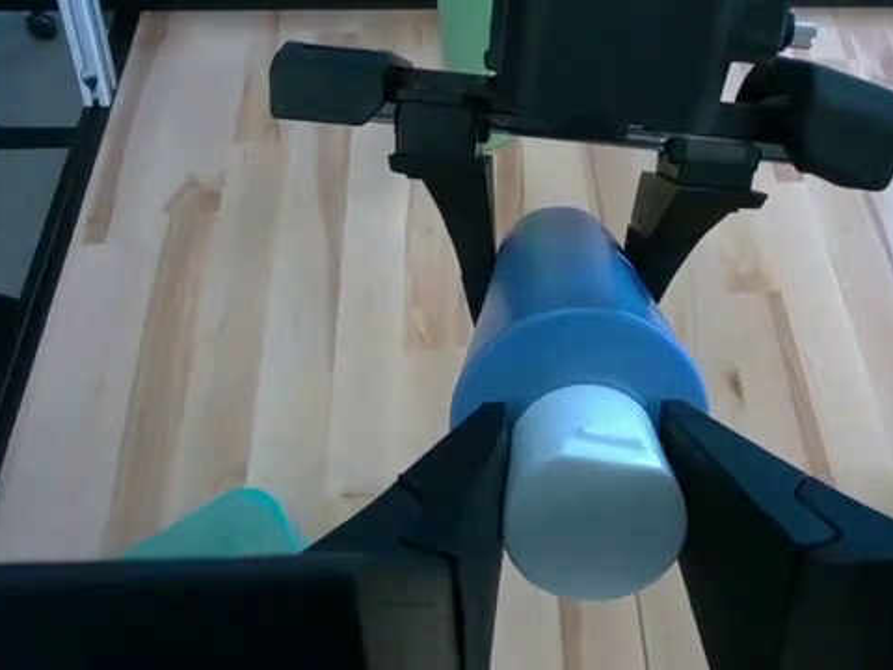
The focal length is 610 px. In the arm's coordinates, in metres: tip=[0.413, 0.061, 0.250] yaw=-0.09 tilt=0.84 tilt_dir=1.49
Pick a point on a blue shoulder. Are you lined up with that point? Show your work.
Blue shoulder: at (570, 380)
Going straight down, the gripper lands at: (597, 431)
Error right in the image ≈ -0.005 m
Error up in the image ≈ 0.009 m
Image right, in the arm's axes = (cos(yaw), sin(yaw)) = (cos(-0.09), sin(-0.09)) = (0.996, -0.090)
Image up, in the arm's axes = (-sin(yaw), cos(yaw)) = (0.090, 0.996)
Move = error right × image right + error up × image up = -0.005 × (0.996, -0.090) + 0.009 × (0.090, 0.996) = (-0.004, 0.009) m
Target = tip + move = (0.413, 0.061) + (-0.004, 0.009) = (0.409, 0.070) m
Length of the move = √((-0.004)² + 0.009²) = 0.010 m
Lined up (within 0.02 m)? 0.010 < 0.02, so yes
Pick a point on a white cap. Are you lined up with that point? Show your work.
White cap: at (586, 494)
Going straight down, the gripper lands at: (597, 431)
Error right in the image ≈ -0.003 m
Error up in the image ≈ -0.014 m
Image right, in the arm's axes = (cos(yaw), sin(yaw)) = (cos(-0.09), sin(-0.09)) = (0.996, -0.090)
Image up, in the arm's axes = (-sin(yaw), cos(yaw)) = (0.090, 0.996)
Move = error right × image right + error up × image up = -0.003 × (0.996, -0.090) + (-0.014) × (0.090, 0.996) = (-0.004, -0.014) m
Target = tip + move = (0.413, 0.061) + (-0.004, -0.014) = (0.409, 0.047) m
Length of the move = √((-0.004)² + (-0.014)²) = 0.015 m
Lined up (within 0.02 m)? 0.015 < 0.02, so yes
